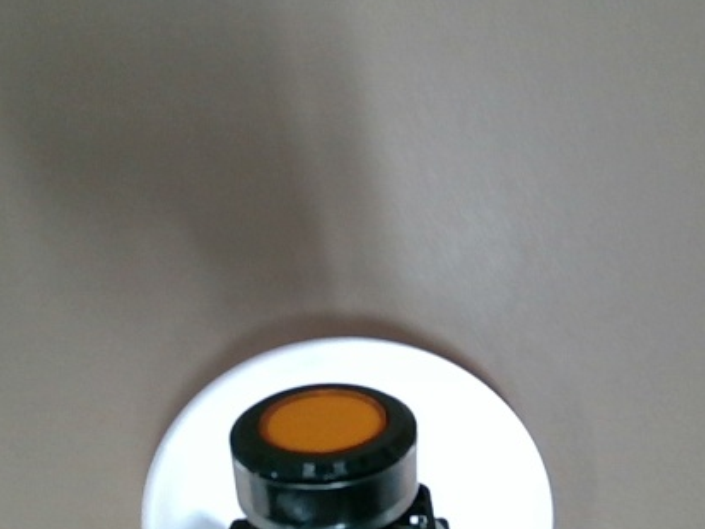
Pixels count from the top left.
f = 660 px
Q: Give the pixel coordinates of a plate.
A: x=497, y=471
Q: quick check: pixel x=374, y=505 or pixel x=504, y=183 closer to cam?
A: pixel x=374, y=505
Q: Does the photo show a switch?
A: yes
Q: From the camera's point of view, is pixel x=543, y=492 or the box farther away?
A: box not visible
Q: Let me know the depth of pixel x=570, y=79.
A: approximately 271 mm
